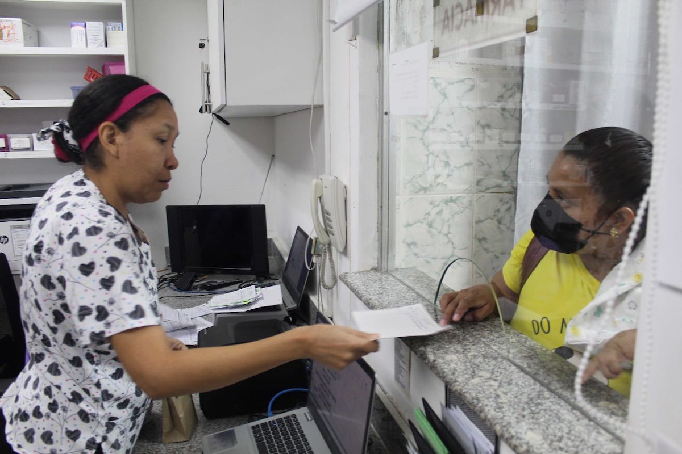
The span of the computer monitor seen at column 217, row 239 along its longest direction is 0.38m.
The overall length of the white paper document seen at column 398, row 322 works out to 0.19m.
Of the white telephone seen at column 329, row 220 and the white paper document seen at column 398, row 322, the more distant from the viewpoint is the white telephone.
